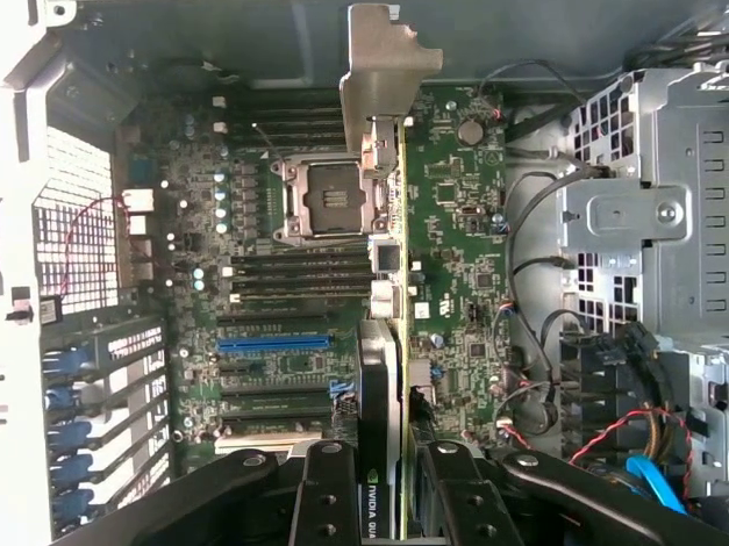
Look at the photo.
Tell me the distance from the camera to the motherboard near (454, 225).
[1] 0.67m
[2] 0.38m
[2]

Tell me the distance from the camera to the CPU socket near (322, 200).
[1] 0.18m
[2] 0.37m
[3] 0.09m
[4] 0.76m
[2]

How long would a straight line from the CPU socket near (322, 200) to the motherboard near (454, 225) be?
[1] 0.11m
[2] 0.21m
[1]

